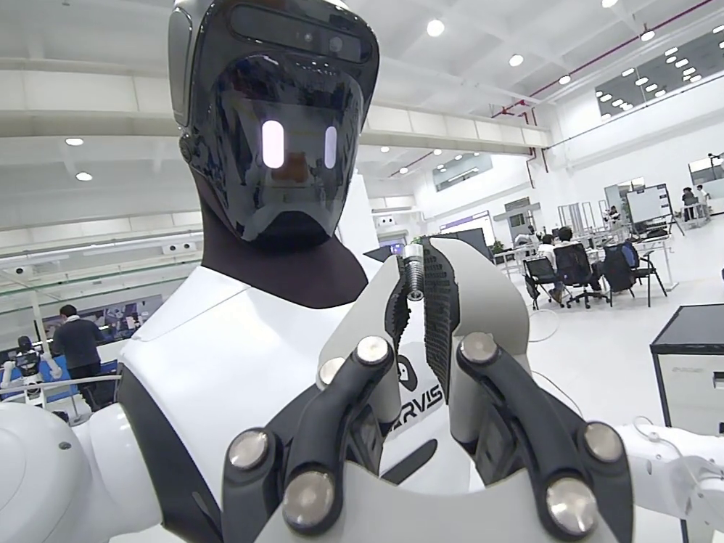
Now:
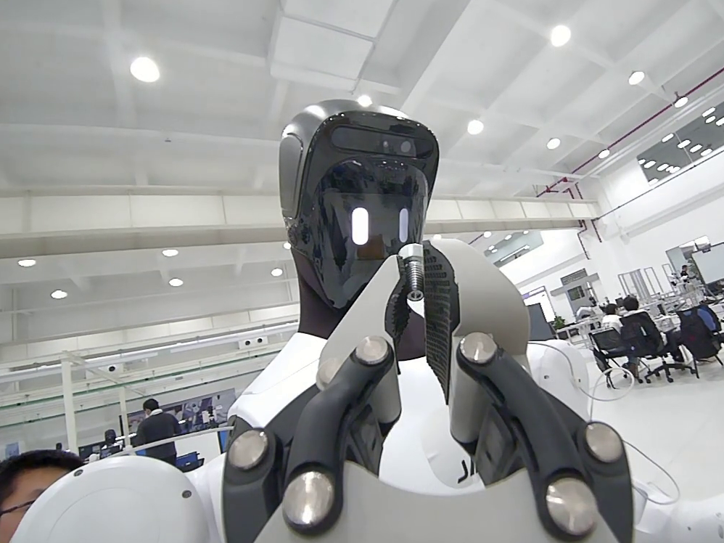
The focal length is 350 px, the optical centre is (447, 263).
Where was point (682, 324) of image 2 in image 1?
[606, 258]
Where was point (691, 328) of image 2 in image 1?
[614, 262]
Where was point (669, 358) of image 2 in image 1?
[589, 288]
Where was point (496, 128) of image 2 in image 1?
[458, 32]
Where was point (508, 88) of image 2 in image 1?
out of view
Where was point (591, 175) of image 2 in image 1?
[549, 101]
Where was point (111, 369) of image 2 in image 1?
[18, 271]
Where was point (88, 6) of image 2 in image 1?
out of view
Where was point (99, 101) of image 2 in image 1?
out of view
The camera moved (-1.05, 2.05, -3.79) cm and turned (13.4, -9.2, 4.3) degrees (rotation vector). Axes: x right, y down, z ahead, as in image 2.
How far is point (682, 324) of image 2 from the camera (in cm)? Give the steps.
Same point in image 1: (606, 258)
Lens distortion: too large to triangulate
Depth ~ 379.4 cm
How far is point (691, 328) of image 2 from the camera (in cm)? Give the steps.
Same point in image 1: (614, 262)
Lens distortion: too large to triangulate
Depth ~ 374.7 cm
